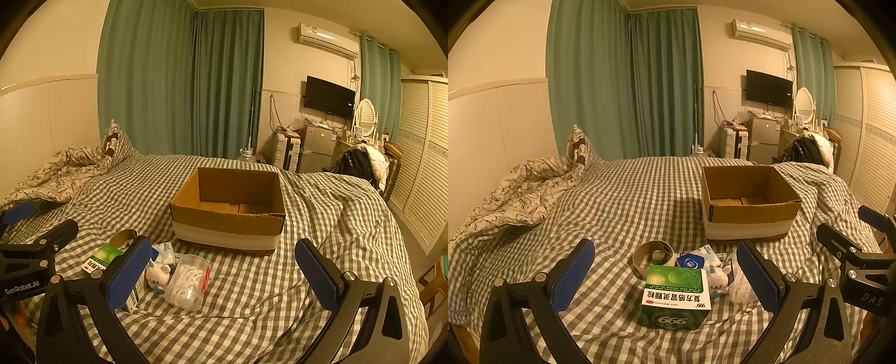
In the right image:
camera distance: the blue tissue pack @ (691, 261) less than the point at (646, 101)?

yes

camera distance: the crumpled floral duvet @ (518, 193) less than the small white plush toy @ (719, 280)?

no

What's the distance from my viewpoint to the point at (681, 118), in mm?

approximately 2116 millimeters

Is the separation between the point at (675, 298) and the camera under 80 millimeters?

no

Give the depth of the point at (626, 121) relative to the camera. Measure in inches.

approximately 70.3 inches

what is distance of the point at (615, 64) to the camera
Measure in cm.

approximately 132.5 centimeters

